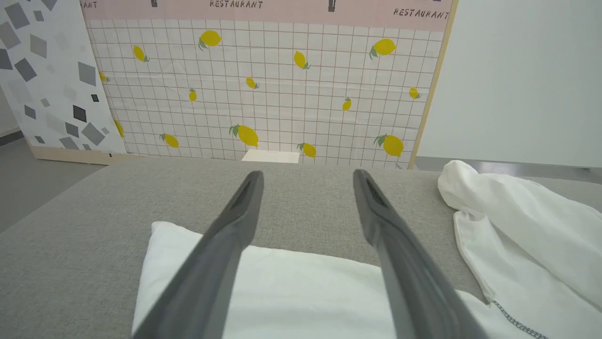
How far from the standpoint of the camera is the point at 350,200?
333 mm

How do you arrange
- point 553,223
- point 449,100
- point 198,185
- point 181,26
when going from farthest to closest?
point 449,100 > point 181,26 > point 198,185 > point 553,223

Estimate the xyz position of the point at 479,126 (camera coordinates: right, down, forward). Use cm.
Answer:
(81.9, -15.9, 101.9)

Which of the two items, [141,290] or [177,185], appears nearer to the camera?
[141,290]

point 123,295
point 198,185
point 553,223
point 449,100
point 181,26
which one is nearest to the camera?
point 123,295

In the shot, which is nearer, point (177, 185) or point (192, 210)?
point (192, 210)

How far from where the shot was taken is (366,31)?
744mm

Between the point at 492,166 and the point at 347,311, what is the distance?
4.253ft

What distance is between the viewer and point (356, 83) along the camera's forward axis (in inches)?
32.35

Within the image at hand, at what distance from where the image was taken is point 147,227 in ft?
0.92

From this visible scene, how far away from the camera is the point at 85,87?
0.90 metres

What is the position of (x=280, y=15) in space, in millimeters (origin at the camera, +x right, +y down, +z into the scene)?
(-59, -476, 741)

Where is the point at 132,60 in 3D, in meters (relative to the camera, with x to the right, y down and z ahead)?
(-0.620, -0.376, 0.842)

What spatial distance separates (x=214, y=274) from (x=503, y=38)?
4.084ft

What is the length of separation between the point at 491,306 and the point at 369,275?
111mm

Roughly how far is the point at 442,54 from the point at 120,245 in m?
0.96

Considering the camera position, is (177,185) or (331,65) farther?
(331,65)

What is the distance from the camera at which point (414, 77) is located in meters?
0.80

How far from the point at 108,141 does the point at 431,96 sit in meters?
1.37

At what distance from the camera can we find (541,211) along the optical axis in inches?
9.26

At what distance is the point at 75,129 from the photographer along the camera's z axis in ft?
3.29

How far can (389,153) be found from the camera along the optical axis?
93.6 cm

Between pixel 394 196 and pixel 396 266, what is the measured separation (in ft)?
0.98
